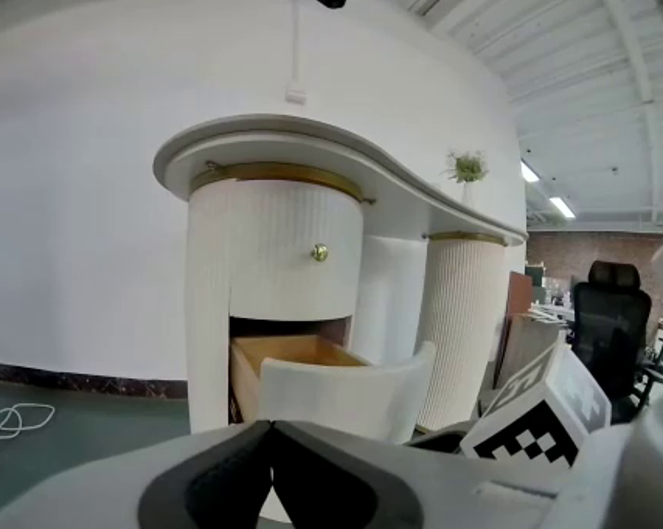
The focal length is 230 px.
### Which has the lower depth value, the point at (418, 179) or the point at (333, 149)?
The point at (333, 149).

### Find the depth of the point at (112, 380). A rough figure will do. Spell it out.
Fifty-nine centimetres.

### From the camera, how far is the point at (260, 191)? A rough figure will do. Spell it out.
Thirty-five centimetres.

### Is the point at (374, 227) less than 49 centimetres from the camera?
No.

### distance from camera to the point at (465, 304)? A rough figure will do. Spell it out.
Seventy-eight centimetres.

